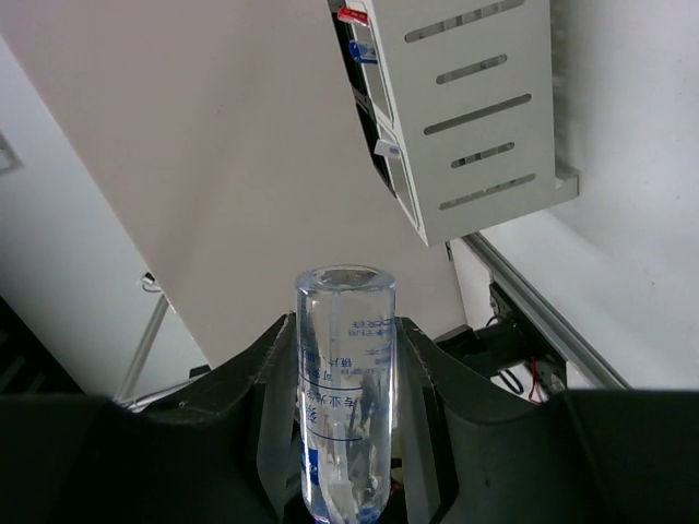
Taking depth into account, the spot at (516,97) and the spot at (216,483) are 311 mm apart.
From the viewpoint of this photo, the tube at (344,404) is 134 mm away.
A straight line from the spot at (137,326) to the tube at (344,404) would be 2131 mm long.
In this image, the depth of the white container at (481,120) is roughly 304 mm.
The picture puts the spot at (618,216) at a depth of 305 mm.
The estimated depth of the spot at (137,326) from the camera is 2008 mm.
